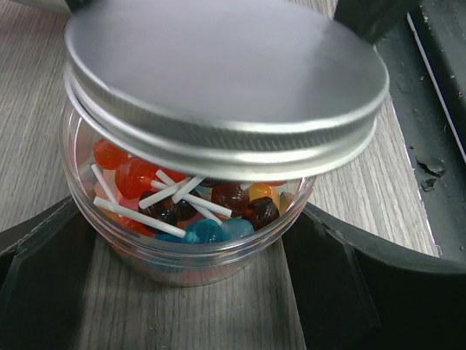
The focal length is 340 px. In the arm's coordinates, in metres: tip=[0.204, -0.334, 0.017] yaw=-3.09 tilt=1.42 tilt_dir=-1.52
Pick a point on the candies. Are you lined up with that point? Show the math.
Candies: at (146, 186)
Spot straight below the gripper: (188, 199)
Error right in the picture ≈ -0.012 m
Error up in the picture ≈ -0.018 m, after correcting for the viewing angle (in raw pixels, the point is above the landing spot)
Picture right, in the arm's axes = (cos(yaw), sin(yaw)) = (cos(-3.09), sin(-3.09)) = (-0.999, -0.052)
Picture up, in the arm's axes = (-sin(yaw), cos(yaw)) = (0.052, -0.999)
Move = error right × picture right + error up × picture up = -0.012 × (-0.999, -0.052) + (-0.018) × (0.052, -0.999) = (0.011, 0.019) m
New position = tip + move = (0.204, -0.334) + (0.011, 0.019) = (0.215, -0.315) m
Distance to move = √(0.011² + 0.019²) = 0.022 m
Lined up (within 0.02 m)? 0.022 ≥ 0.02, so no
